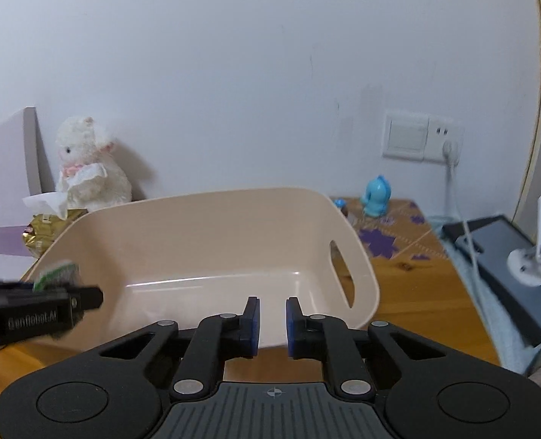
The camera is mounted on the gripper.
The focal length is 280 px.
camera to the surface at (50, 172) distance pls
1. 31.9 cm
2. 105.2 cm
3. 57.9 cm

3. 57.9 cm

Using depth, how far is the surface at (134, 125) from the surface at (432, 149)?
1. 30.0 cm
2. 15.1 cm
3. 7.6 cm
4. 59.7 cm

4. 59.7 cm

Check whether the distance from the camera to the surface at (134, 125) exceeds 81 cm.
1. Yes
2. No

2. No

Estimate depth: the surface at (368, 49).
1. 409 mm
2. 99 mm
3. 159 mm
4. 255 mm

1. 409 mm

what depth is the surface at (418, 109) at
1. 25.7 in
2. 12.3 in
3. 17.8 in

3. 17.8 in

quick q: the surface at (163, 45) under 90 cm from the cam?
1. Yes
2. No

1. Yes

